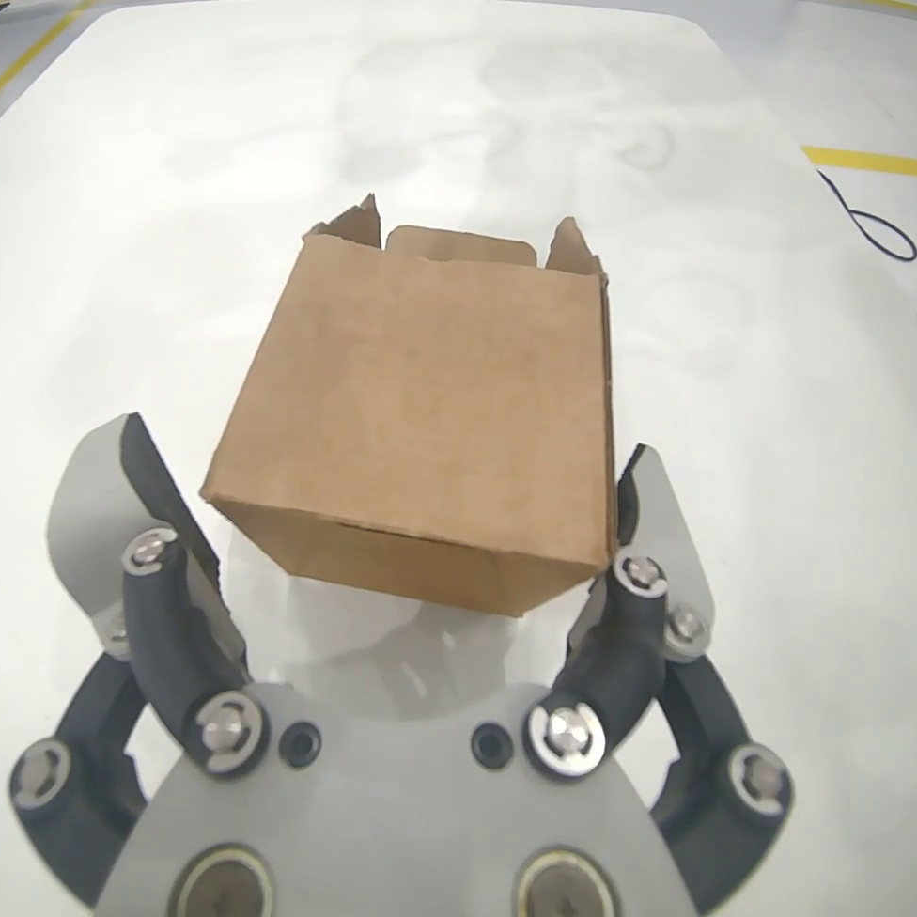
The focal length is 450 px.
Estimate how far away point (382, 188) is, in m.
0.271
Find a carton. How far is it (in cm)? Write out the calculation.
Location: (431, 413)
Endpoints: (243, 384), (612, 426)
Apparent span = √((612 − 243)² + (426 − 384)²) = 371 px
True span ≈ 8.5 cm
Distance = focal length × true span / apparent span = 450 × 8.5 / 371 = 10.3 cm
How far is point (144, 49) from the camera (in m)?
0.370
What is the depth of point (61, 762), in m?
0.062
